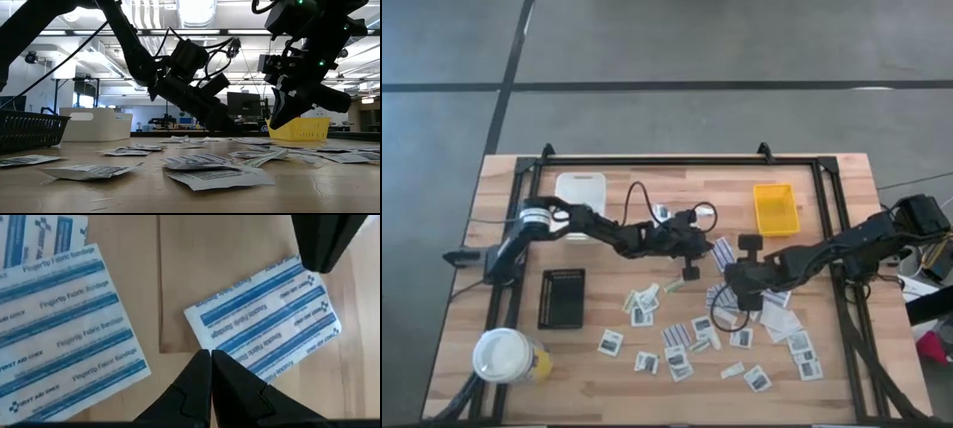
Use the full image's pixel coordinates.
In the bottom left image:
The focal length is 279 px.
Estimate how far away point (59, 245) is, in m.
0.12
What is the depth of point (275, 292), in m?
0.16
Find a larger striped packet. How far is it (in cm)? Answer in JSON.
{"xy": [47, 332], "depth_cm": 11.4}
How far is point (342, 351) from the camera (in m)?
0.18
